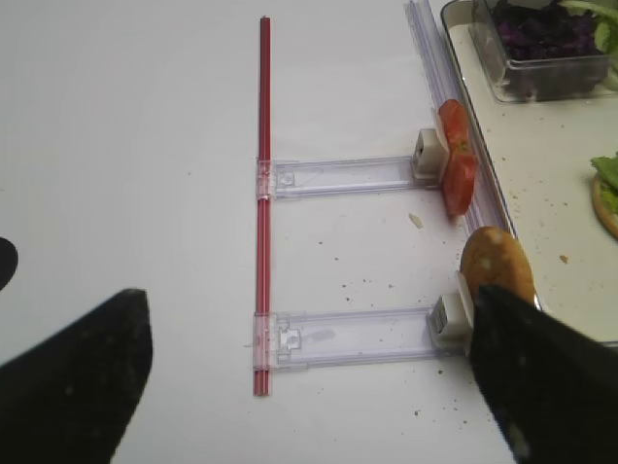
Please tell me the depth of pixel (281, 204) as seen from the camera. Roughly is fine. Reply in plain English.
Answer:
Somewhere near 15 inches.
how far away is pixel (518, 163) from the camera in this shot
Roughly is fine. Reply in plain English.
Answer:
Around 16 inches.
How far is pixel (216, 310) located from pixel (81, 415)? Roughly is fine. Reply in plain English.
Answer:
Straight line: 11 inches.
